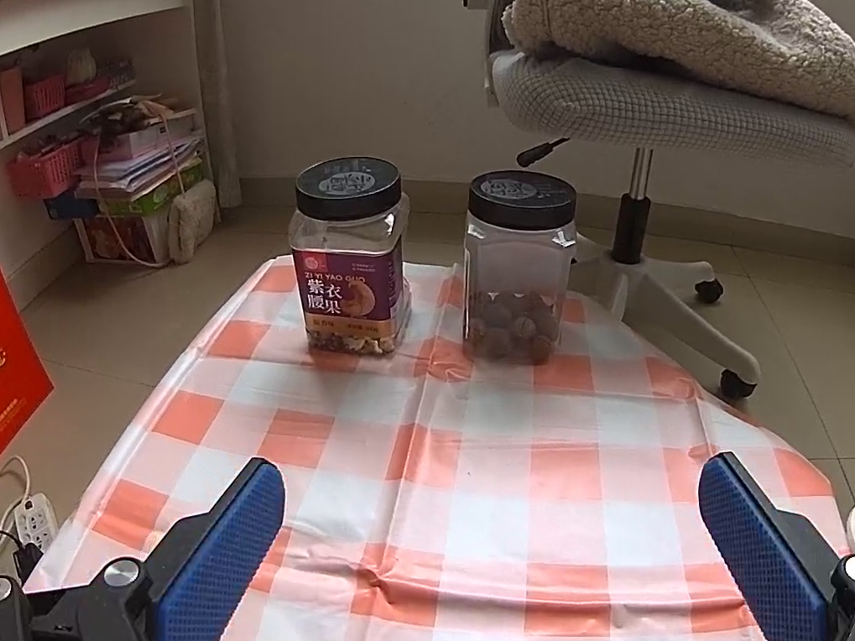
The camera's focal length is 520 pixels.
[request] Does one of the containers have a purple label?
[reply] Yes, one of the containers has a purple label.
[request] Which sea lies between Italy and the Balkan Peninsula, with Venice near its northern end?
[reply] The Adriatic Sea
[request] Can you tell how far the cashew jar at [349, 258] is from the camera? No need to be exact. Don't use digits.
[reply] seventeen inches
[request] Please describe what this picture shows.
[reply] Two clear plastic jars with black lids stand on a checked cloth in a room, with blue gripper pads visible in the lower corners.
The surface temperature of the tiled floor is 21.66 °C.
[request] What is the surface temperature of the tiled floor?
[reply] The surface temperature of the tiled floor is 21.66 °C.
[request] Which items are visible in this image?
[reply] The visible items include two jars, a red and white checked cloth, a swivel chair with a fleecy covering, a shelf of assorted belongings, a power strip and two blue gripper pads.
